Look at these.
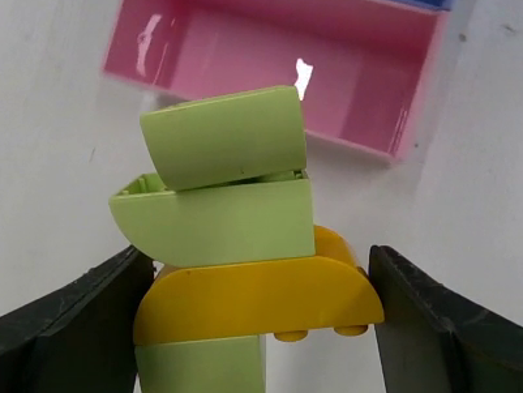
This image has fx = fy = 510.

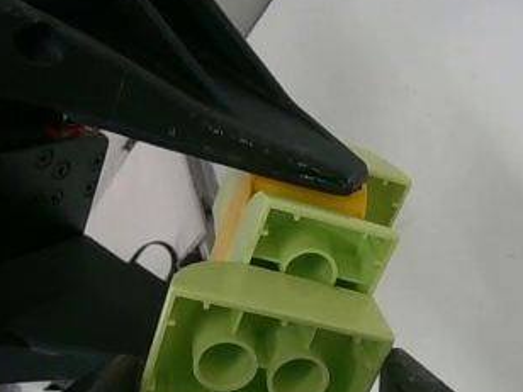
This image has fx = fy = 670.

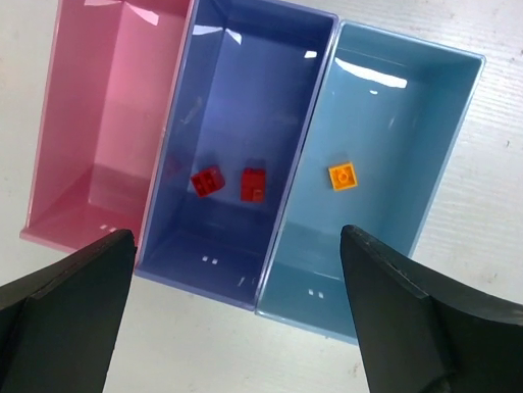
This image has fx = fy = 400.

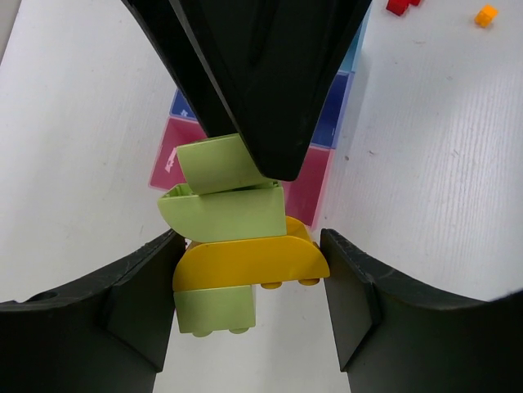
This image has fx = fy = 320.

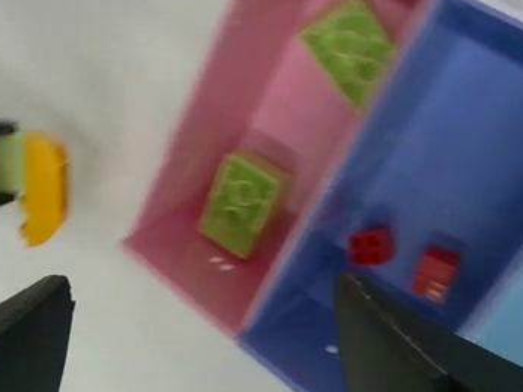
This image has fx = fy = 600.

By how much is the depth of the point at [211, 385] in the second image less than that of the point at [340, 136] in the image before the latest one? 8.9 inches
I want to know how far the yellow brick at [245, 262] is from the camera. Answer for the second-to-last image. Approximately 5.0 inches
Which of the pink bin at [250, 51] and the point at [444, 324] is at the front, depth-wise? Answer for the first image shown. The point at [444, 324]
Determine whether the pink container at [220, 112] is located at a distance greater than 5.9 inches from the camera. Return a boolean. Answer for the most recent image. True
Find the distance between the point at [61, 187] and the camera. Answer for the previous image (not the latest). Approximately 15.9 inches
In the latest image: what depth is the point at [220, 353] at Approximately 14.1 inches
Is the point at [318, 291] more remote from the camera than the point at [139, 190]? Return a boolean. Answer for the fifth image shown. False
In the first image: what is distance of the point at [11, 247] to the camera Approximately 14.5 inches
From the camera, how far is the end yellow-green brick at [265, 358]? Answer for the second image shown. Approximately 5.3 inches
